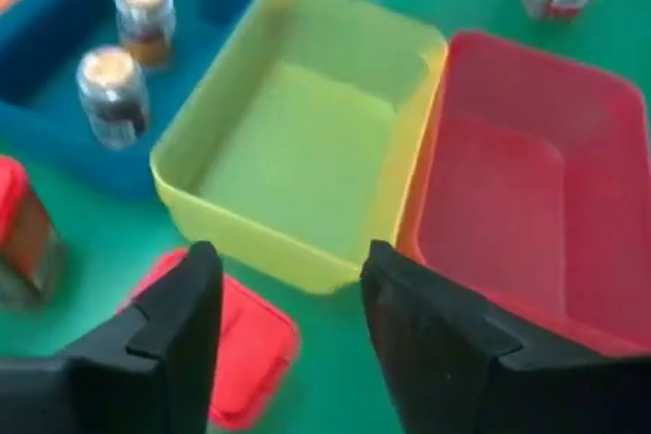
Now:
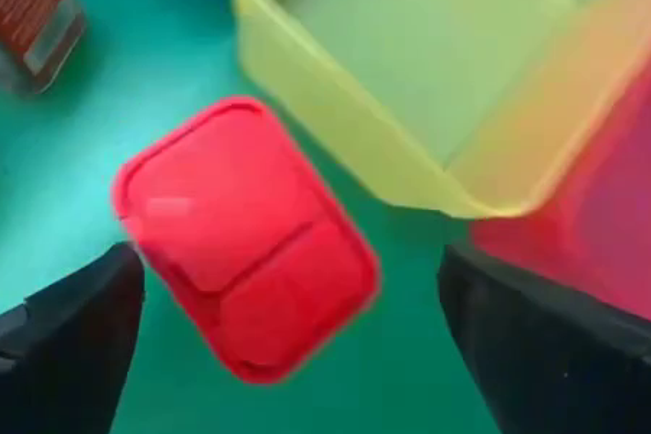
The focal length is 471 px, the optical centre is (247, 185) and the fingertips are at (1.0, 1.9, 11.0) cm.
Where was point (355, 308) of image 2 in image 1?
[291, 357]
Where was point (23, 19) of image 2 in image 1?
[28, 254]
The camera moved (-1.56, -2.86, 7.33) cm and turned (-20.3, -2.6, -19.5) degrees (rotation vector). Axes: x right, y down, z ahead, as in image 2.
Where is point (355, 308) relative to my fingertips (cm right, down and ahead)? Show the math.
In image 1: (291, 357)
Lens distortion: small
Corrected for the turn = (291, 357) rotated by (20.3, 2.6, 19.5) degrees = (280, 194)
Disparity in y = 194 - 308 = -114 px
Pixels from centre = 194 - 185 = 9 px
Depth = (focal length * move down - pixels from centre * move ahead) / disparity = (471 * (-2.86) - 9 * 7.33) / (-114) = (-1347.06 - 65.97) / (-114) = -1413.03 / (-114) = 12.4 cm
Right of the camera = (x - centre x) * depth / focal length = (355 - 247) * 12.4 / 471 = 2.8 cm
Down from the camera = (y - centre y) * depth / focal length = (308 - 185) * 12.4 / 471 = 3.2 cm
Offset = (right, down, depth) - fingertips = (2.8, 3.2, 12.4) - (1.0, 1.9, 11.0) = (1.8, 1.3, 1.4) cm
Would closing now pinch that exact spot? no
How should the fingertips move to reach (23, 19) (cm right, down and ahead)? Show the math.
In image 1: (28, 254)
Lens distortion: small
Corrected for the turn = (28, 254) rotated by (20.3, 2.6, 19.5) degrees = (64, 13)
Disparity in x = 64 - 23 = 41 px
Pixels from centre = 64 - 247 = -183 px
Depth = (focal length * move right - pixels from centre * move ahead) / disparity = (471 * (-1.56) - (-183) * 7.33) / 41 = (-734.76 - (-1341.39)) / 41 = 606.63 / 41 = 14.8 cm
Right of the camera = (x - centre x) * depth / focal length = (23 - 247) * 14.8 / 471 = -7.0 cm
Down from the camera = (y - centre y) * depth / focal length = (19 - 185) * 14.8 / 471 = -5.2 cm
Offset = (right, down, depth) - fingertips = (-7.0, -5.2, 14.8) - (1.0, 1.9, 11.0) = (-8.0, -7.1, 3.8) cm
Would closing now pinch that exact spot? no
